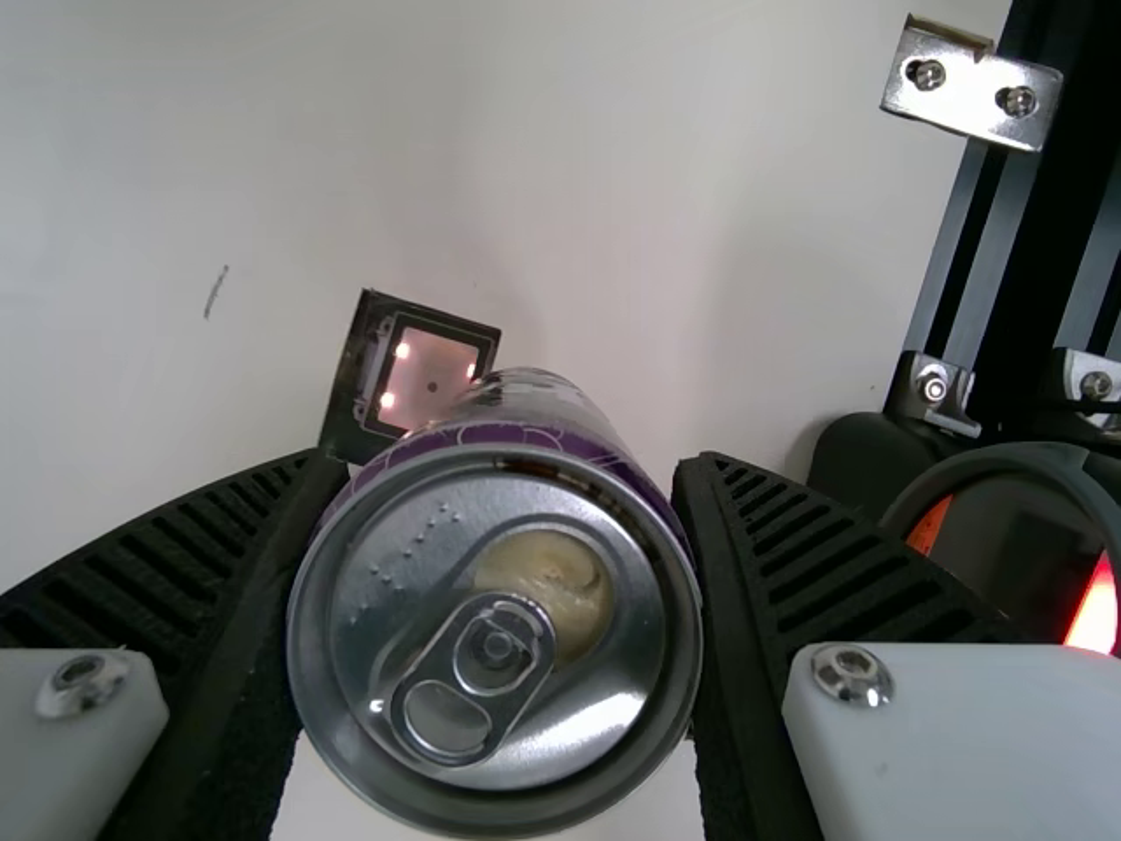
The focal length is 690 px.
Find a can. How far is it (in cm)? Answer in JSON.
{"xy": [496, 603], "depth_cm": 9.2}
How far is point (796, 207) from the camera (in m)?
0.28
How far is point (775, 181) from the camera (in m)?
0.28
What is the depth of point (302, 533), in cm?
10.3
